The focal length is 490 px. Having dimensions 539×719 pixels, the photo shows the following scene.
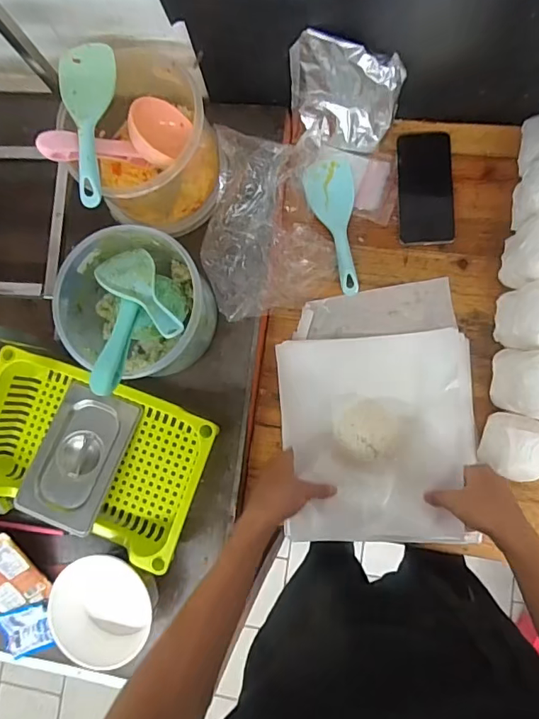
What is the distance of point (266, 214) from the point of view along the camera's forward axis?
61.9 centimetres

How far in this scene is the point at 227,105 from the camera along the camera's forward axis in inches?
26.34

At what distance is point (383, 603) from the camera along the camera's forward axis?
0.50m

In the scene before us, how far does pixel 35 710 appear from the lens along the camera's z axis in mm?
1440

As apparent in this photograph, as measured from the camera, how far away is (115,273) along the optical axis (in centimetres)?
59.1

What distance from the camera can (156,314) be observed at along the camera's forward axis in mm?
537

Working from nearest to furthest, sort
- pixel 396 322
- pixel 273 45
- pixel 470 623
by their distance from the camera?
1. pixel 470 623
2. pixel 273 45
3. pixel 396 322

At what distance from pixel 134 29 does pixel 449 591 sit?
2.485ft

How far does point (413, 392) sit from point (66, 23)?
0.62 meters

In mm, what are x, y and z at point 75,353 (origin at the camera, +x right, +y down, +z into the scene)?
(-228, -7, 572)

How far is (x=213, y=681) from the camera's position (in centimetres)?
42.4

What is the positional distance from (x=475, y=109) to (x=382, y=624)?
2.061 feet

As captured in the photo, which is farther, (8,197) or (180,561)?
(8,197)

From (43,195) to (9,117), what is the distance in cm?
15.3

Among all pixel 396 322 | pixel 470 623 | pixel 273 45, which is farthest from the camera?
pixel 396 322

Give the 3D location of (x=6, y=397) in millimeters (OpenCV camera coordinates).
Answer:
(-346, 49, 638)

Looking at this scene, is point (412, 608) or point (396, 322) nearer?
point (412, 608)

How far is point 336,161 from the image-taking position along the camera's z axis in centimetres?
70.0

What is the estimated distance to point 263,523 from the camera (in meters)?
0.51

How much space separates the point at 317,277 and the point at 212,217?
0.17 metres

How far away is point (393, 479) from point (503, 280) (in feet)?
1.01

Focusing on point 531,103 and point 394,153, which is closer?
point 531,103

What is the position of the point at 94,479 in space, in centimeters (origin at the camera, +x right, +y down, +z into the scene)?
(-23.1, 15.8, 64.1)
